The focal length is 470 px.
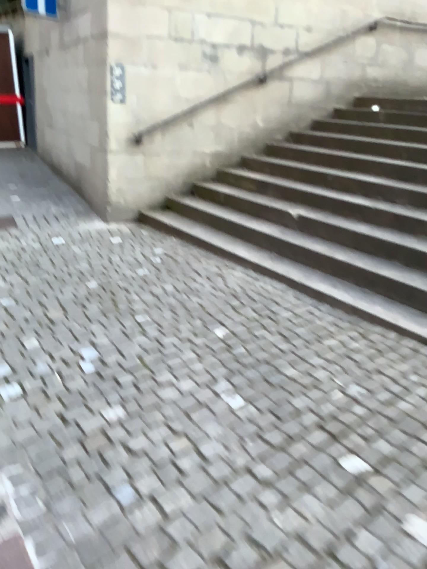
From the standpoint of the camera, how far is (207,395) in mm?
2277

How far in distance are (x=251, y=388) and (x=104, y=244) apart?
2.70 meters

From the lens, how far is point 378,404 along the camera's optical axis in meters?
2.25

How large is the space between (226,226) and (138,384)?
2540mm

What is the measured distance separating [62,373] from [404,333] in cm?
206

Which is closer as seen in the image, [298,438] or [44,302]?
[298,438]

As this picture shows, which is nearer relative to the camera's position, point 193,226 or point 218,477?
point 218,477

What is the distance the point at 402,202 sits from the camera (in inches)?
164

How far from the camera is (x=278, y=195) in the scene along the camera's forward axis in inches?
196

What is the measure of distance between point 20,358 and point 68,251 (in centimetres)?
195

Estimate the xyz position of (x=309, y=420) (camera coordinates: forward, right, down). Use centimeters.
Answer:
(212, 44, 64)

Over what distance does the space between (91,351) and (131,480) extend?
1005 mm

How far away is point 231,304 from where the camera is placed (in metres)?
3.33

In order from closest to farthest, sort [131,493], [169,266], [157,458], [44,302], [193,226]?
[131,493] → [157,458] → [44,302] → [169,266] → [193,226]

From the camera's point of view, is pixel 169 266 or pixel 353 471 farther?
pixel 169 266

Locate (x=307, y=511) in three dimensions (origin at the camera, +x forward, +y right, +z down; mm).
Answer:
(1658, 334, 825)

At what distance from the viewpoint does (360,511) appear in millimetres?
1666

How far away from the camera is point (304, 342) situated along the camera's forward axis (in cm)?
282

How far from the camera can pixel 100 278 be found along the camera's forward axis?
12.4 feet

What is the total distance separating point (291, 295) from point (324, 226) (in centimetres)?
100

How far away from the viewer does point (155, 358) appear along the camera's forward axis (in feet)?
8.52

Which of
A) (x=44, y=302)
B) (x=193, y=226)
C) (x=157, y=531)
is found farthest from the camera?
(x=193, y=226)

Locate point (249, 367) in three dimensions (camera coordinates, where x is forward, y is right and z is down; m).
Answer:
(2.54, 0.20, 0.48)
